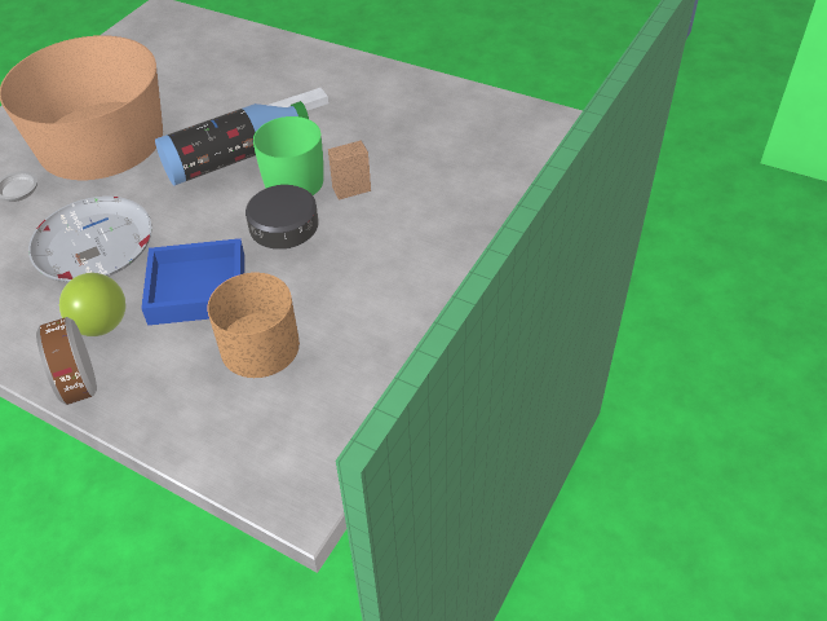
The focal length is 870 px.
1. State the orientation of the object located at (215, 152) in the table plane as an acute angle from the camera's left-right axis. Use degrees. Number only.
30
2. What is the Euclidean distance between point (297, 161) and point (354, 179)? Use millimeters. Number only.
76
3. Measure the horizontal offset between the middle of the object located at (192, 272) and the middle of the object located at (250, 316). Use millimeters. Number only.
120
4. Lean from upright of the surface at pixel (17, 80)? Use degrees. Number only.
8
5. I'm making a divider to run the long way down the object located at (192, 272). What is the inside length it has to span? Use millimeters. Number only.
94
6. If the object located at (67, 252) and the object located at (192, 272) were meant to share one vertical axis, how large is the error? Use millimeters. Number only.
159
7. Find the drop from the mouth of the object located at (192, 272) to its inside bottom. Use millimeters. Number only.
21
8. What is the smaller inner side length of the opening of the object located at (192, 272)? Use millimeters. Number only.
82
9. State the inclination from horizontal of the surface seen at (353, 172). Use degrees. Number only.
90
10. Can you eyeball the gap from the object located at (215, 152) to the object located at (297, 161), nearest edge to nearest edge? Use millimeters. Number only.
17
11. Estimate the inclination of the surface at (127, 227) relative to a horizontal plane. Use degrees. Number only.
1
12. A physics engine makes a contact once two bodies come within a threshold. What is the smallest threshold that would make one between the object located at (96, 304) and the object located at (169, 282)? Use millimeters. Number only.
17
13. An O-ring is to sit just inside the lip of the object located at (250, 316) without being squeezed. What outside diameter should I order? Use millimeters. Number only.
84
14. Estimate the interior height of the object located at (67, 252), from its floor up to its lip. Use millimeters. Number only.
13
